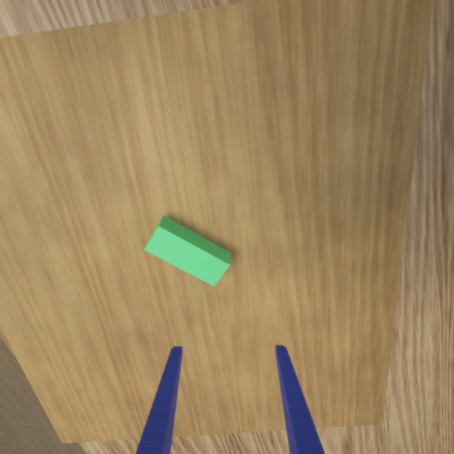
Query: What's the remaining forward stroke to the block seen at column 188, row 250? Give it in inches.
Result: 3.1
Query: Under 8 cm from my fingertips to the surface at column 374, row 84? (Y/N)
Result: N
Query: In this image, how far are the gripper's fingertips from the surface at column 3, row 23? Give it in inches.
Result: 7.5
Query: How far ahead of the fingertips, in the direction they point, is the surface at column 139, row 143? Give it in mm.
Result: 94
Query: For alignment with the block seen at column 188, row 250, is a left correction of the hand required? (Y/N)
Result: Y
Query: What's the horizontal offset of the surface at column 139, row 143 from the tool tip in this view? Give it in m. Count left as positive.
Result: 0.050
